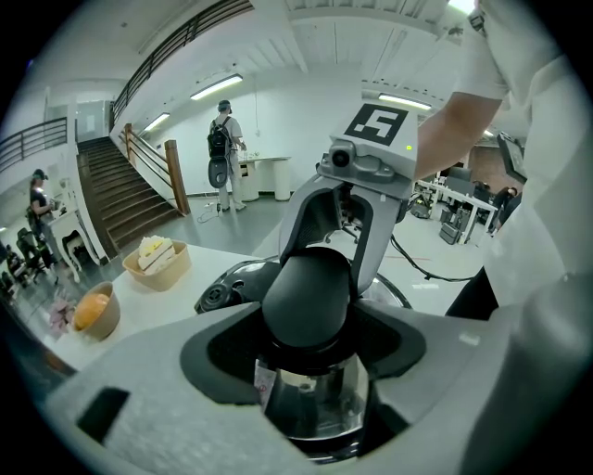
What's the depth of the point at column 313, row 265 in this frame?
Depth: 4.9 inches.

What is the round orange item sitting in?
A tan bowl

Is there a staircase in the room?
Yes, there is

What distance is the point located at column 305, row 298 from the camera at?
Estimated at 4.2 inches.

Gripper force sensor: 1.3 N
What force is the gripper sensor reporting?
1.3 N

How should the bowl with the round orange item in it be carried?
Keep it level and upright

